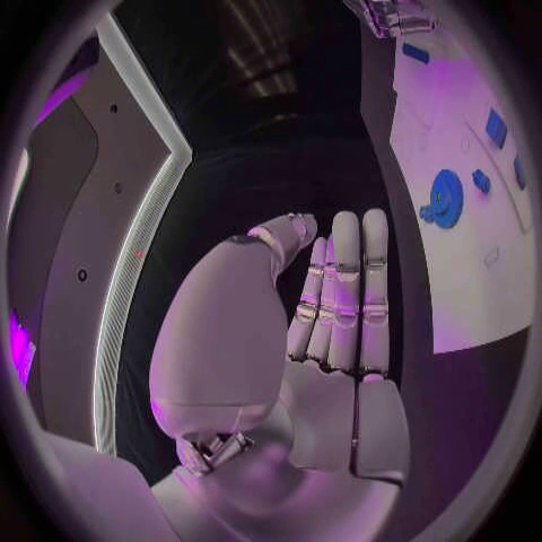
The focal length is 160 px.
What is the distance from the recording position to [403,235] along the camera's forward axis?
9.99 inches

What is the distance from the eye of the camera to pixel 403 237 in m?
0.253

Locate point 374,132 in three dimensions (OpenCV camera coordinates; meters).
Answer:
(0.346, -0.377, 0.370)

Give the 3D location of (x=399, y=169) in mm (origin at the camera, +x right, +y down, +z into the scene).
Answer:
(283, -181, 244)

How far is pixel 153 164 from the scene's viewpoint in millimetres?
1111

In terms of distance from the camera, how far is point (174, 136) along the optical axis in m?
1.231

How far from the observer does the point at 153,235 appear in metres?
1.173

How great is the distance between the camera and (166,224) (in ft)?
3.705

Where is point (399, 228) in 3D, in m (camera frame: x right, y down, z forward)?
(0.290, -0.078, 0.275)

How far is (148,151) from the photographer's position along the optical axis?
1050mm

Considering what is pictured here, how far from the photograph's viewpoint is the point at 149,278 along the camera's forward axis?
3.236ft

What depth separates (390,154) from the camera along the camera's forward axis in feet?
0.916
